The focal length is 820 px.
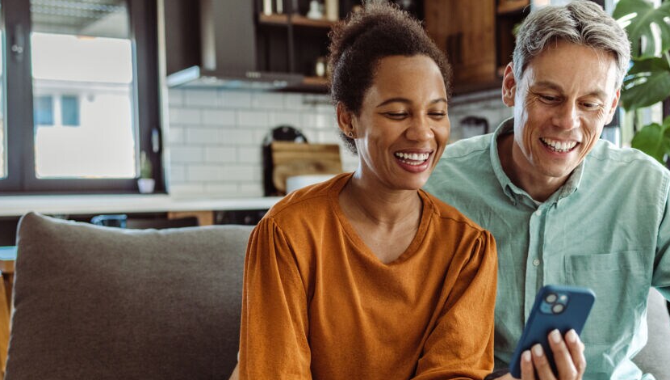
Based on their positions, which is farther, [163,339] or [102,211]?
[102,211]

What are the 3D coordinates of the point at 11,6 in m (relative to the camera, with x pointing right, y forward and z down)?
(-1.89, 4.94, -1.07)

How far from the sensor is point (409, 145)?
4.49ft

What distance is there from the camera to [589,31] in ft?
5.00

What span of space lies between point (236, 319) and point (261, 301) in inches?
20.0

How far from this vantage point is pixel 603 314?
1.61 metres

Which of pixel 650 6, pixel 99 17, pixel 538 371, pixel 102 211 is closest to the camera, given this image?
pixel 538 371

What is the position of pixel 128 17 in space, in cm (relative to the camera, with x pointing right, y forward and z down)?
(-130, 530, -109)

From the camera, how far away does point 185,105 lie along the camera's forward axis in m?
5.30

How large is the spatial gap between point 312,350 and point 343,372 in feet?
0.21

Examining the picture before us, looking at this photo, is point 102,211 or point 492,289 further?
point 102,211

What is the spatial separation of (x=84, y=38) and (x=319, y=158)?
1.66 m

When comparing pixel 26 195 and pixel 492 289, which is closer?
pixel 492 289

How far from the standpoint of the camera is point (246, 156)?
549 centimetres

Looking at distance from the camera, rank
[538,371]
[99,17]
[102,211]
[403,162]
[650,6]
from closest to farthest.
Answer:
[538,371] < [403,162] < [650,6] < [102,211] < [99,17]

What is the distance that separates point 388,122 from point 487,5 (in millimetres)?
4179

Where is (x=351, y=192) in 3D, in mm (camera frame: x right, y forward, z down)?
(30, 1487, 4)

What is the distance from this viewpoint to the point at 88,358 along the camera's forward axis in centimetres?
169

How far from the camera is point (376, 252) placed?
4.66 ft

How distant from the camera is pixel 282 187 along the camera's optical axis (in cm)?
541

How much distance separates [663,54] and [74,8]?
3.63 meters

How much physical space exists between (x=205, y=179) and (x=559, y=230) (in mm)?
3957

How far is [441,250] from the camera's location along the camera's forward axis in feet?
4.73
